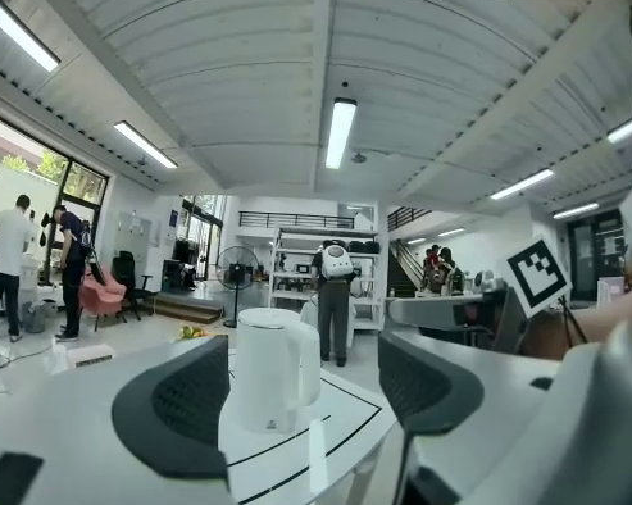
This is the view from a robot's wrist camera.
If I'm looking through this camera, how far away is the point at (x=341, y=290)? 2.15 m
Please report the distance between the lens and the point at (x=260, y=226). 5.17 m
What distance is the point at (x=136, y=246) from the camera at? 2.90 m
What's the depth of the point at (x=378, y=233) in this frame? 3.80 m
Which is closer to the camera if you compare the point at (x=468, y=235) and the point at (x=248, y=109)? The point at (x=248, y=109)
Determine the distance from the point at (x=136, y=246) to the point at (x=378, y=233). 4.82 m
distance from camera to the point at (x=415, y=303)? 0.18 m
